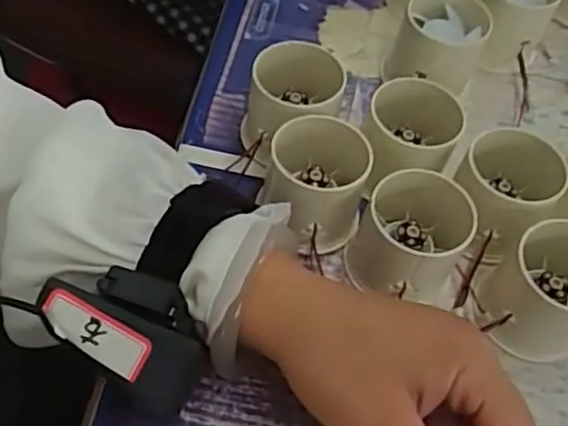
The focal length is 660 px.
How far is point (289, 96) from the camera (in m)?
0.350
